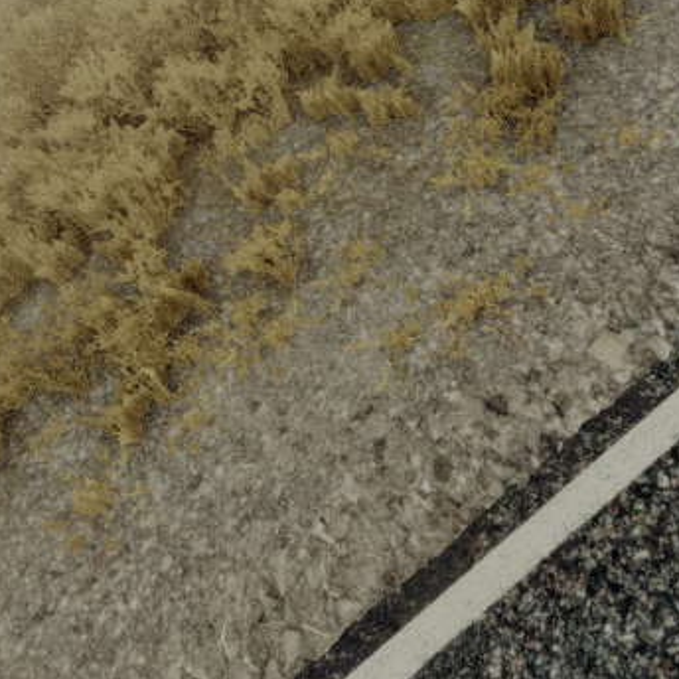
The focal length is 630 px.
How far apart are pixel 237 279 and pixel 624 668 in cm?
306

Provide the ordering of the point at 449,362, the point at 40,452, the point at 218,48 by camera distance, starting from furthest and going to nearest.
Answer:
1. the point at 218,48
2. the point at 40,452
3. the point at 449,362

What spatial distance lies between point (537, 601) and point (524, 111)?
2774 millimetres

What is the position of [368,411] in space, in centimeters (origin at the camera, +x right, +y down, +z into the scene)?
(18, 37, 356)

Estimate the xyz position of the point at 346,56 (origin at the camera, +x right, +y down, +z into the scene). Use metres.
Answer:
(0.06, -2.37, 5.06)

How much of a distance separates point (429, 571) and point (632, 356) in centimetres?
140

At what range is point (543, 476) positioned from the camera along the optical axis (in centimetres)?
294

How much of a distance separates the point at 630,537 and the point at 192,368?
8.90 ft

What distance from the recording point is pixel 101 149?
5792mm

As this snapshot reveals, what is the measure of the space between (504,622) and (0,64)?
610 cm

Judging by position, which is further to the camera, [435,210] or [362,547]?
[435,210]

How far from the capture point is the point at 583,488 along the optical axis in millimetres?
2776

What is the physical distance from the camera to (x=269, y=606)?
337 cm

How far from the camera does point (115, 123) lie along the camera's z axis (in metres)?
5.55

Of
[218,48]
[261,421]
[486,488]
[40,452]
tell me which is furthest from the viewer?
[218,48]

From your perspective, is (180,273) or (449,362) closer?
(449,362)

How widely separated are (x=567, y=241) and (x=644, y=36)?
170 centimetres

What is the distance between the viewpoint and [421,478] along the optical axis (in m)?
3.27

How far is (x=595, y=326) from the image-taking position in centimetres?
317

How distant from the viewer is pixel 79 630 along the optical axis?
379cm

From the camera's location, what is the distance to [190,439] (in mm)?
3990

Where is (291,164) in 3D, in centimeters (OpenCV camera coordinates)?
(-32, -125, 444)

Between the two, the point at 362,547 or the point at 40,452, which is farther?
the point at 40,452
